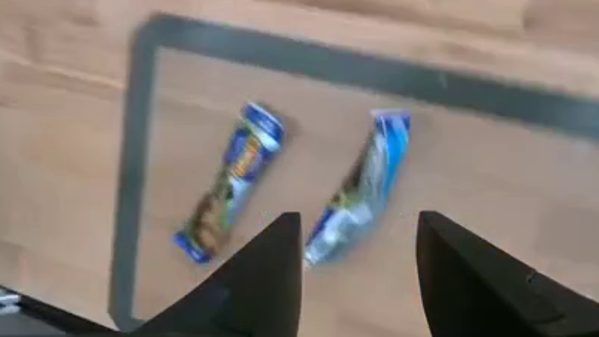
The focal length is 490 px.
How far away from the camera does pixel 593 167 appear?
0.986 feet

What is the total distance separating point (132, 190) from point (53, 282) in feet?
0.461

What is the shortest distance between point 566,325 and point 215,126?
1.116 feet

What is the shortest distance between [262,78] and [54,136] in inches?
8.18

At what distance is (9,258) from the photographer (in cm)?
48.4

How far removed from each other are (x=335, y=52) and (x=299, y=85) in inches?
1.40

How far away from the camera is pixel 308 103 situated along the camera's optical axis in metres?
0.352

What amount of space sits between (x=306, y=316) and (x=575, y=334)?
352 mm

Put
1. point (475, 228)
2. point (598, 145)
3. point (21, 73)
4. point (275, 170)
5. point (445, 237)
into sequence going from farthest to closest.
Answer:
point (21, 73)
point (275, 170)
point (475, 228)
point (598, 145)
point (445, 237)

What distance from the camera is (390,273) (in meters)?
0.361

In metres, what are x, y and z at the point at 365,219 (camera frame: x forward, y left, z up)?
(0.335, -0.045, -0.035)

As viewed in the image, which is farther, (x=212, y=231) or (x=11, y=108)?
(x=11, y=108)

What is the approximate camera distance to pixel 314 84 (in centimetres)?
34.7

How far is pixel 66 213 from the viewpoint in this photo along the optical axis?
17.68 inches

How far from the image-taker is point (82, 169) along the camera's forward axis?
0.432 m

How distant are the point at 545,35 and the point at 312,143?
170 millimetres

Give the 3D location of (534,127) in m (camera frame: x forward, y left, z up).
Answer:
(0.306, -0.151, 0.027)

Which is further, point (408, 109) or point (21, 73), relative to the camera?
point (21, 73)

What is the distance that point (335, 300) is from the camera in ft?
1.250

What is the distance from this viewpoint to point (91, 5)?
0.393 meters

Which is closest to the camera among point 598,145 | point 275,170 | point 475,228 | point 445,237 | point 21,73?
point 445,237

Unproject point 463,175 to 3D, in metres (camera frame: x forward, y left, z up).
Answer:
(0.328, -0.112, -0.004)

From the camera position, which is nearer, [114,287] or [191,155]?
[191,155]
